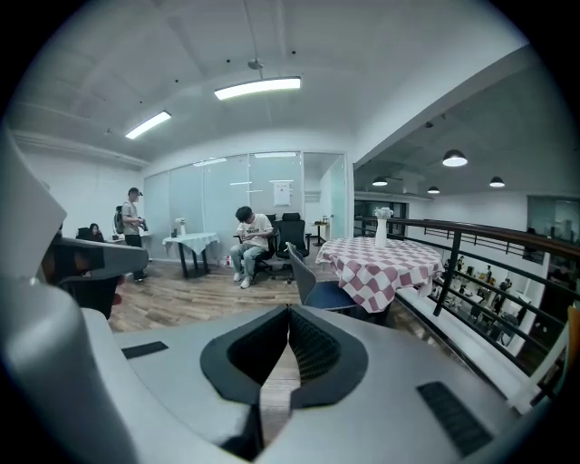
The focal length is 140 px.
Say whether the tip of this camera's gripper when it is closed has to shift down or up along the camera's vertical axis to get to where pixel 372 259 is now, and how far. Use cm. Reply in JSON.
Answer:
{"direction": "down", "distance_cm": 9.0}

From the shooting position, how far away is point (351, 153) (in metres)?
2.571

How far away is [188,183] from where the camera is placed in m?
2.633

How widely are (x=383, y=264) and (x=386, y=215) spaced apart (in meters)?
0.525

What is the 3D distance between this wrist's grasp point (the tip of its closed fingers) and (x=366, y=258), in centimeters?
86.3

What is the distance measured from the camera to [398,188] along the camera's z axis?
4656 millimetres

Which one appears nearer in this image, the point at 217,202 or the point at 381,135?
the point at 381,135

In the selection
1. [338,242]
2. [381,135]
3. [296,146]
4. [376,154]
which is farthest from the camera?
[296,146]

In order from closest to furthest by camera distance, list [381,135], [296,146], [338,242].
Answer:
[338,242], [381,135], [296,146]

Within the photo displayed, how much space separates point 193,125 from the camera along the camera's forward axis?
2.391 metres

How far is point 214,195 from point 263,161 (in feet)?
4.158

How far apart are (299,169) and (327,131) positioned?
1100mm

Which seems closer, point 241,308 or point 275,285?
point 241,308

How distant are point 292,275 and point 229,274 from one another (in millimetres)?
1167

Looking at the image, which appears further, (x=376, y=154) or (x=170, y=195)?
(x=170, y=195)

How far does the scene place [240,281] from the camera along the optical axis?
212.9 cm

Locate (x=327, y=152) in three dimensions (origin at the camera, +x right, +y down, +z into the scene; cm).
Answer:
(77.0, -177.8, 258.1)

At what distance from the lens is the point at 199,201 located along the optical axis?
2.687 meters

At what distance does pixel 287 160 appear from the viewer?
8.591 ft

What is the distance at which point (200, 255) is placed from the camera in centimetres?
268.9

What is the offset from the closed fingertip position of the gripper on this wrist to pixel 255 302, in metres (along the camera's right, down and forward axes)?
(-0.436, 0.753, 1.467)

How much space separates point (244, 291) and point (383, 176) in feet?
19.653

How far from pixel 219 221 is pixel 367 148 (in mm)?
3246

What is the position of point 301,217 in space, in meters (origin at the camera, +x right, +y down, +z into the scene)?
(0.207, -0.382, 2.744)

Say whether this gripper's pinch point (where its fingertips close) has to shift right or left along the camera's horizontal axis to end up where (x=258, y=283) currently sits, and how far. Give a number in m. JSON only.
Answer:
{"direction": "left", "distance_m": 0.503}

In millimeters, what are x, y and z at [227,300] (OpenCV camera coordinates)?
(-825, 819, 1586)

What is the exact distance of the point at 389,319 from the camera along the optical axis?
1.087 meters
